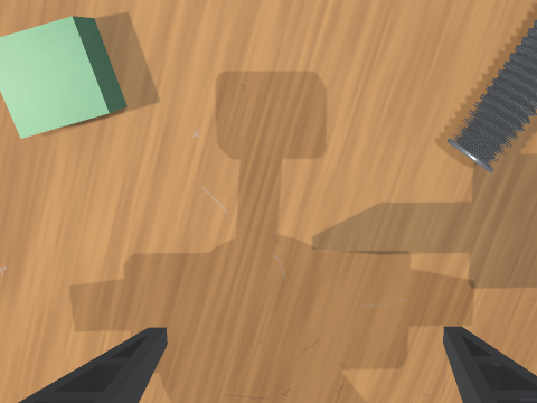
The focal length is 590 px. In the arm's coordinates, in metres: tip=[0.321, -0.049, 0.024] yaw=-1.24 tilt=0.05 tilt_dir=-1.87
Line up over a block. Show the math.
Block: at (54, 75)
Going straight down, the gripper lands at: (306, 247)
Offset right in the picture ≈ -0.080 m
Offset up in the picture ≈ 0.068 m
Picture right, in the arm's axes = (cos(yaw), sin(yaw)) = (cos(-1.24), sin(-1.24)) = (0.325, -0.946)
Picture up, in the arm's axes = (-sin(yaw), cos(yaw)) = (0.946, 0.325)
Move = offset right × picture right + offset up × picture up = -0.080 × (0.325, -0.946) + 0.068 × (0.946, 0.325) = (0.038, 0.098) m
Target = tip + move = (0.321, -0.049) + (0.038, 0.098) = (0.359, 0.049) m
Length of the move = √(0.038² + 0.098²) = 0.105 m
Lined up before the move (within 0.02 m)? 0.105 ≥ 0.02, so no
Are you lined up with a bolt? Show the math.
Bolt: at (531, 75)
Going straight down, the gripper lands at: (306, 247)
Offset right in the picture ≈ 0.074 m
Offset up in the picture ≈ 0.067 m
Picture right, in the arm's axes = (cos(yaw), sin(yaw)) = (cos(-1.24), sin(-1.24)) = (0.325, -0.946)
Picture up, in the arm's axes = (-sin(yaw), cos(yaw)) = (0.946, 0.325)
Move = offset right × picture right + offset up × picture up = 0.074 × (0.325, -0.946) + 0.067 × (0.946, 0.325) = (0.087, -0.048) m
Target = tip + move = (0.321, -0.049) + (0.087, -0.048) = (0.408, -0.097) m
Length of the move = √(0.087² + (-0.048)²) = 0.099 m
Lined up (within 0.02 m)? 0.099 ≥ 0.02, so no
